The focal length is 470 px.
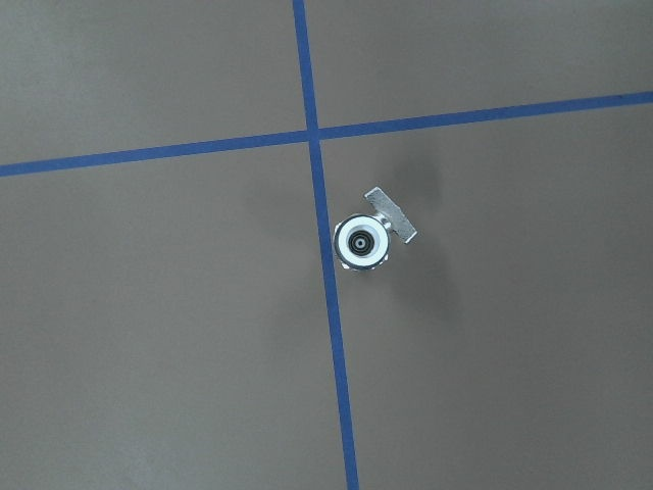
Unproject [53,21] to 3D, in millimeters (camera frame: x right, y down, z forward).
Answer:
(-243, -200, 418)

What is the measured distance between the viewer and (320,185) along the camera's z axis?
413mm

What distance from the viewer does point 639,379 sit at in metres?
0.406

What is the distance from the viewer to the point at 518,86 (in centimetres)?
41.0

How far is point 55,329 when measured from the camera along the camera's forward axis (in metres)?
0.416

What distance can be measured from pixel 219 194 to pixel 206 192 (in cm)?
1.2

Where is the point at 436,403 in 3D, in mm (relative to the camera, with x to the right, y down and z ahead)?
(95, 135, 409)

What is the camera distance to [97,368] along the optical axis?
1.361ft

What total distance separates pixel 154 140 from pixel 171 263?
10.9cm

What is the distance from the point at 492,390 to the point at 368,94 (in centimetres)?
27.8

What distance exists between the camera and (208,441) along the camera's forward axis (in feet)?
1.353

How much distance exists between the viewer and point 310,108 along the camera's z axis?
0.413 m

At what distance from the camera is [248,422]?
1.351 ft

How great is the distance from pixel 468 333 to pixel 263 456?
208 mm

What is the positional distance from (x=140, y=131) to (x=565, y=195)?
375 millimetres

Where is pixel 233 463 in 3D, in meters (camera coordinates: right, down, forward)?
(-0.081, 0.189, 0.412)

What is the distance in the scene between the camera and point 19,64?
1.373 feet

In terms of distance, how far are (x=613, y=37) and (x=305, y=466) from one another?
0.459 meters
